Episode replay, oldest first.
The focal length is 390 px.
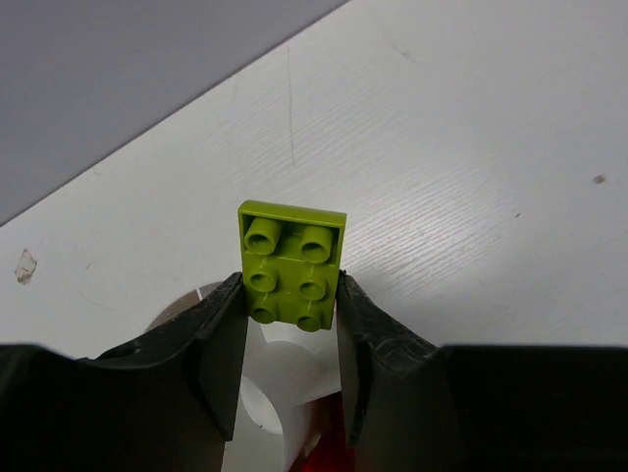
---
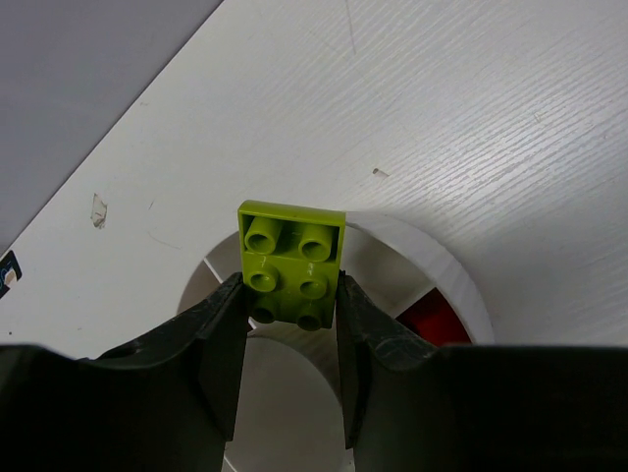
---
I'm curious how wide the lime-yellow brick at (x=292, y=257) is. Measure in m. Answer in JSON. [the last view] {"result_m": 0.033}
